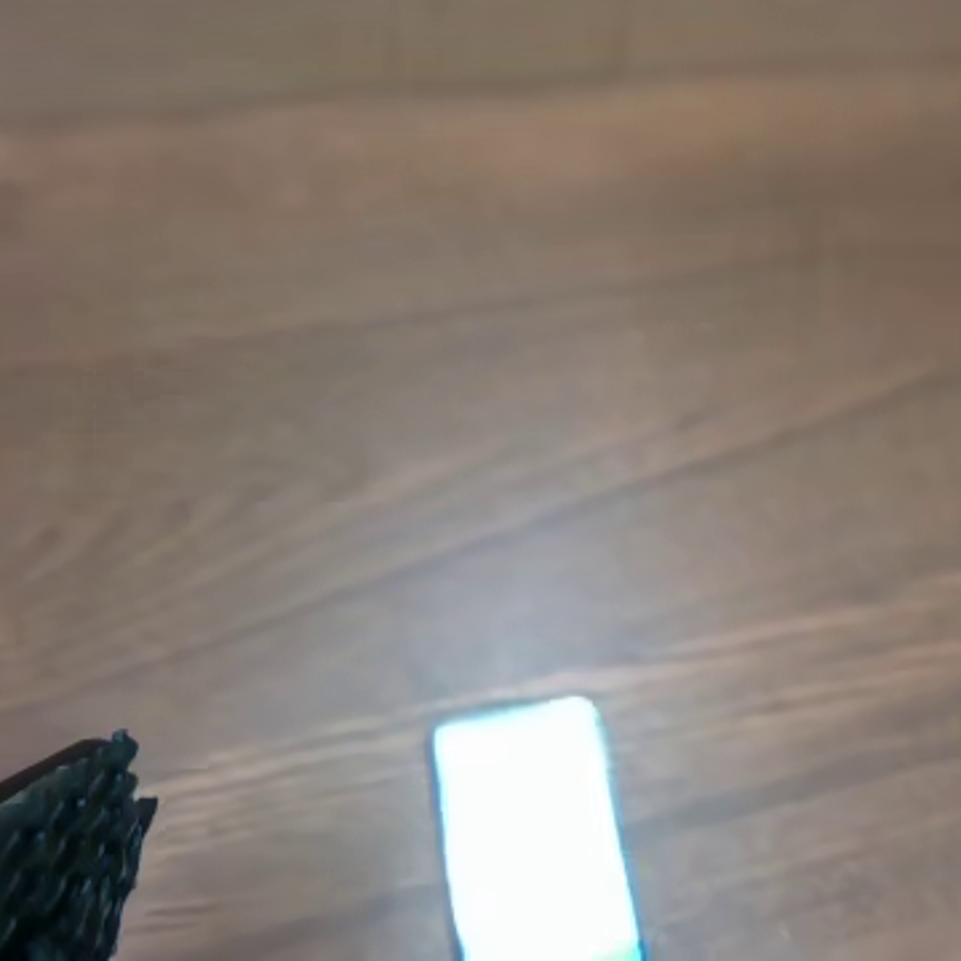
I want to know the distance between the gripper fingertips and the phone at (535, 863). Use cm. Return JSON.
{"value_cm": 30.3}

